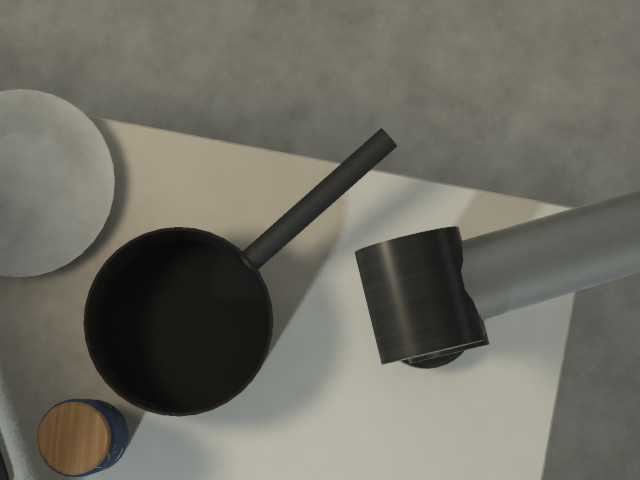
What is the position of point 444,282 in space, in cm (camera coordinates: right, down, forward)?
(7.9, 2.7, 118.9)

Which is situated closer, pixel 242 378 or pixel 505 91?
pixel 242 378

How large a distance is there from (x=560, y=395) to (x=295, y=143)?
490 mm

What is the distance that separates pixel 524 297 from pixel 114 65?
1.401m

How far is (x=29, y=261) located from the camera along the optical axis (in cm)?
175.8

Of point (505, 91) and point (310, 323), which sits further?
point (505, 91)

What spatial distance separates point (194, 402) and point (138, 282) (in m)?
0.125

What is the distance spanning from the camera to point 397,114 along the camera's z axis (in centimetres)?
252.8

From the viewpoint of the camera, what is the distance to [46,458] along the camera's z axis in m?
1.605

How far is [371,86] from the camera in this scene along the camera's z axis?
2531 mm

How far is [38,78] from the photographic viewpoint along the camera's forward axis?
2527 mm

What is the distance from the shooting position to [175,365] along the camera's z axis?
176.3cm

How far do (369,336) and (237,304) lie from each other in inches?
5.06

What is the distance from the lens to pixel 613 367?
98.44 inches

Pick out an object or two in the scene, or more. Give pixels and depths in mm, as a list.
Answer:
- jar (82,437): 1607 mm

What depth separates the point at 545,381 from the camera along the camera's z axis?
1769 mm

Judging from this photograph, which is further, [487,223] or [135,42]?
[135,42]

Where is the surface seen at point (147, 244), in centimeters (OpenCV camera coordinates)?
(-16.0, 0.4, 173.2)
